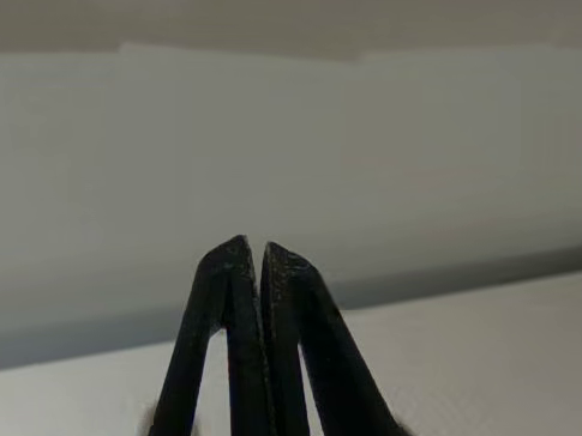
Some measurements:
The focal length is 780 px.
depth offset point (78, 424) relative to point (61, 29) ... 6.1cm
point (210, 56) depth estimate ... 24.9cm
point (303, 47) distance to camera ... 26.3cm
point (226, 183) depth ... 30.0cm
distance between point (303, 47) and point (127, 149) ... 6.7cm
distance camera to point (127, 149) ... 26.2cm
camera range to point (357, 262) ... 39.6cm
